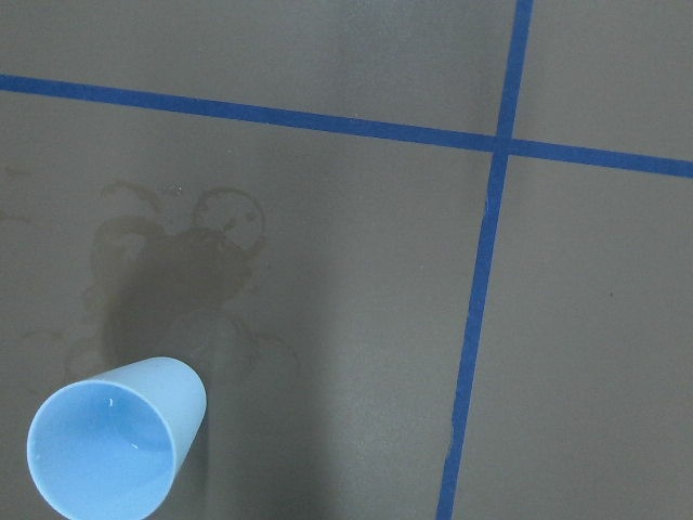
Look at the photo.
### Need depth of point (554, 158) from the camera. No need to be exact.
31 centimetres

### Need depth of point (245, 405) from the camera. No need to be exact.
33 centimetres

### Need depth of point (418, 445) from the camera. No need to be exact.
33 centimetres

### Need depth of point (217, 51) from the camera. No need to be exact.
31 centimetres

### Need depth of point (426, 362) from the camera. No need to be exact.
33 centimetres

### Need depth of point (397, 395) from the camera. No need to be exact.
33 centimetres

